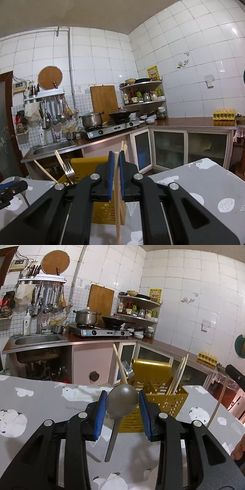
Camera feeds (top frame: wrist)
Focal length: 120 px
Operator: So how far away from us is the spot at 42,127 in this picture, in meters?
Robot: Roughly 1.014 m
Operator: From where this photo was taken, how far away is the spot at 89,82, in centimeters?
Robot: Roughly 166.8 cm
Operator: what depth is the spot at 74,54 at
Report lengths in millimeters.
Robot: Roughly 1514 mm
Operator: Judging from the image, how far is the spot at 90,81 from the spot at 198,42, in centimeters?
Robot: Roughly 177.6 cm
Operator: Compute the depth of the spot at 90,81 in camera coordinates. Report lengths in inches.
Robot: Roughly 66.0 in
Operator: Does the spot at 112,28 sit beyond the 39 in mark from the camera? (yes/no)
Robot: Yes
